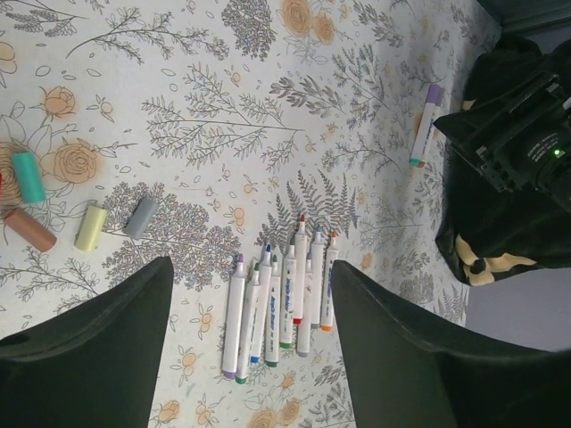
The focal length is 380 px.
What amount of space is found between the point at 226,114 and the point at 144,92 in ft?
0.238

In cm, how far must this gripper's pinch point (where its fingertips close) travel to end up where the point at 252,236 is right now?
20.7

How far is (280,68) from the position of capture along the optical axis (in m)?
0.362

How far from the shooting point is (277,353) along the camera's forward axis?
1.223 feet

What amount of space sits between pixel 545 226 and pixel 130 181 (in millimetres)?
530

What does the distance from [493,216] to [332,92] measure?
31.2 cm

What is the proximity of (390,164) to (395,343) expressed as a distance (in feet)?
1.455

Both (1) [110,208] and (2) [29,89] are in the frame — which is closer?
(2) [29,89]

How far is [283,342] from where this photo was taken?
0.384 metres

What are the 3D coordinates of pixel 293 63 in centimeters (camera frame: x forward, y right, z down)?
(37.2, 0.7, -14.5)

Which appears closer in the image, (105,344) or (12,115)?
(105,344)

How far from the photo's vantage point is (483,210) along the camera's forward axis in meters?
0.567

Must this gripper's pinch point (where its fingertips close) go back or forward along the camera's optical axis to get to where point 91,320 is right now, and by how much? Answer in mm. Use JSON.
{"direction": "back", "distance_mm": 66}

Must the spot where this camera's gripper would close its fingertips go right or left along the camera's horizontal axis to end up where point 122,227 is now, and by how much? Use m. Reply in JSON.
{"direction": "left", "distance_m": 0.105}

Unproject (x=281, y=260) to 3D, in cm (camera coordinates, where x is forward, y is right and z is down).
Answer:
(38.1, -0.5, 4.7)

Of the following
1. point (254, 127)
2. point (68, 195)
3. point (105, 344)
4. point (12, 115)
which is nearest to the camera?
point (105, 344)

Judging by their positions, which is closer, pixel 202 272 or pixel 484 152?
pixel 202 272

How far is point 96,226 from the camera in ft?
0.811

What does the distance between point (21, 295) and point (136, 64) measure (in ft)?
0.569

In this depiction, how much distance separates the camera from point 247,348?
346 millimetres

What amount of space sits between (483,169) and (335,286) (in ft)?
1.108

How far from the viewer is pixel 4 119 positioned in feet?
0.705

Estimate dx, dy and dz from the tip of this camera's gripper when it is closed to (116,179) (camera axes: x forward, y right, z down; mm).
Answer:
(115, -108, -45)

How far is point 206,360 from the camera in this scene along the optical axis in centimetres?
33.0

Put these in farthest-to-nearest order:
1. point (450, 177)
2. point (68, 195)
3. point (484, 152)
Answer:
point (450, 177) > point (484, 152) > point (68, 195)

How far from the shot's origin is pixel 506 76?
1.882 feet

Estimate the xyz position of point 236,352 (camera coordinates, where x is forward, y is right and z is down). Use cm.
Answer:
(34.0, -4.4, 12.5)
